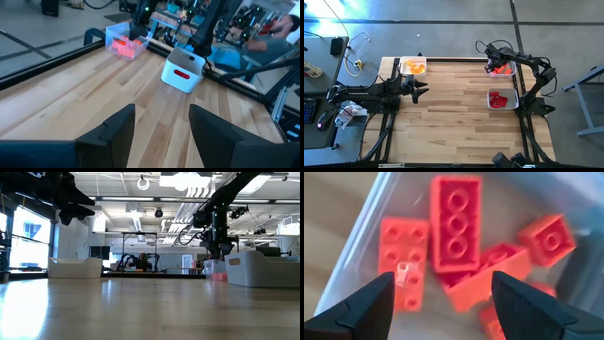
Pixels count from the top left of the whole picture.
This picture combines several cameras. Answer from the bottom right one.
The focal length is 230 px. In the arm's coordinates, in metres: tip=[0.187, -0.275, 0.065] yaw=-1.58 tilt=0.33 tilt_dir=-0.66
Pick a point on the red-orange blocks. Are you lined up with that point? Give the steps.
Red-orange blocks: pixel (456, 230)
Going straight down, the gripper lands at: (428, 264)
Offset right in the image ≈ 0.019 m
Offset up in the image ≈ 0.022 m
Image right, in the arm's axes = (cos(yaw), sin(yaw)) = (cos(-1.58), sin(-1.58)) = (-0.009, -1.000)
Image up, in the arm's axes = (-sin(yaw), cos(yaw)) = (1.000, -0.009)
Move = offset right × image right + offset up × image up = 0.019 × (-0.009, -1.000) + 0.022 × (1.000, -0.009) = (0.022, -0.019) m
Target = tip + move = (0.187, -0.275) + (0.022, -0.019) = (0.209, -0.294) m
Length of the move = √(0.022² + (-0.019)²) = 0.029 m
Lined up (within 0.02 m)? 0.029 ≥ 0.02, so no
